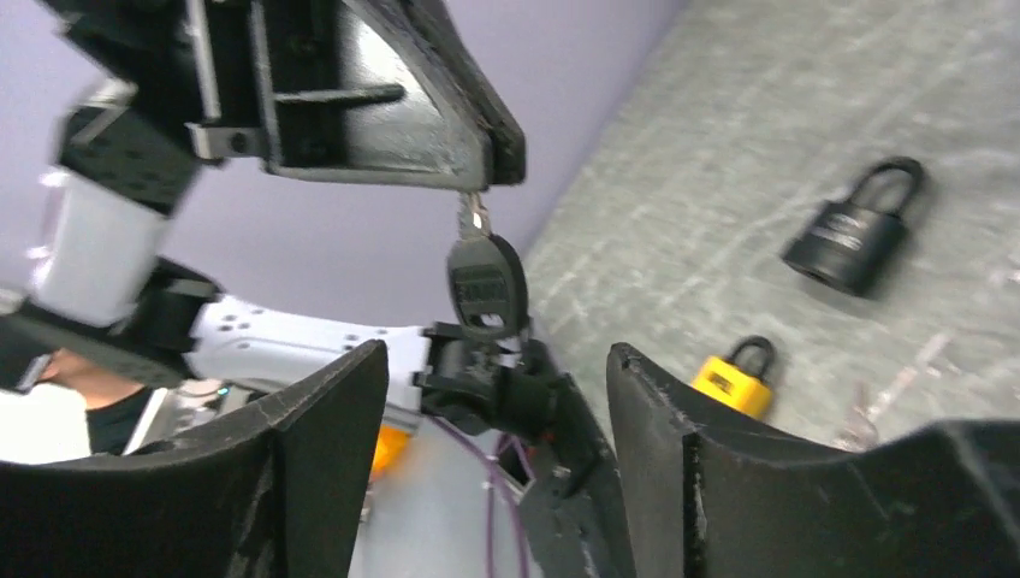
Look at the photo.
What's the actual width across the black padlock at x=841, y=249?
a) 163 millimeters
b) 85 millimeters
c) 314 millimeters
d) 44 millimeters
d
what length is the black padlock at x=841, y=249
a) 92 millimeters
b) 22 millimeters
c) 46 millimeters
a
